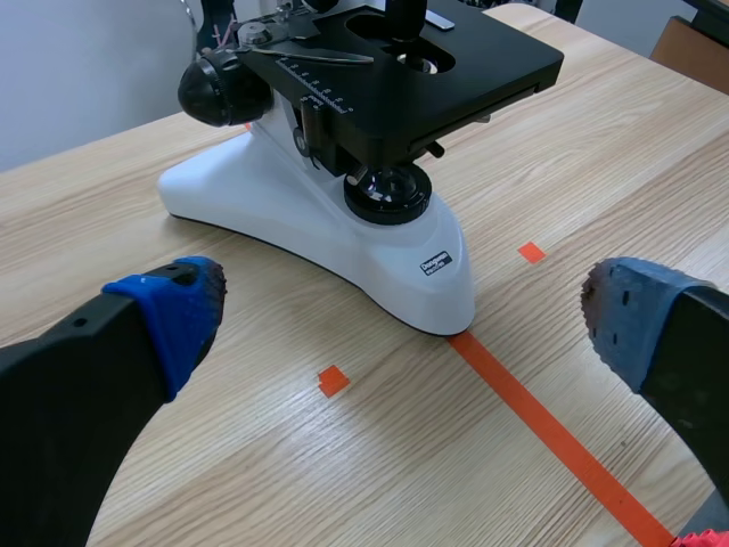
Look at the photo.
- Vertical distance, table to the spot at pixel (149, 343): 22.4 cm
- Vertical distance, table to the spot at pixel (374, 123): 18.4 cm
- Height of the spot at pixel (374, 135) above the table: 18.3 cm
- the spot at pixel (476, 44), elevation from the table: 18.5 cm
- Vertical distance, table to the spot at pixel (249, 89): 13.5 cm
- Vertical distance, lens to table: 30.2 cm
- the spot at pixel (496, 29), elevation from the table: 18.5 cm
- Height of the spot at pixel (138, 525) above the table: 0.0 cm
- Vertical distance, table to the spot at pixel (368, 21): 18.1 cm
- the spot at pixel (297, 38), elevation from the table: 18.7 cm
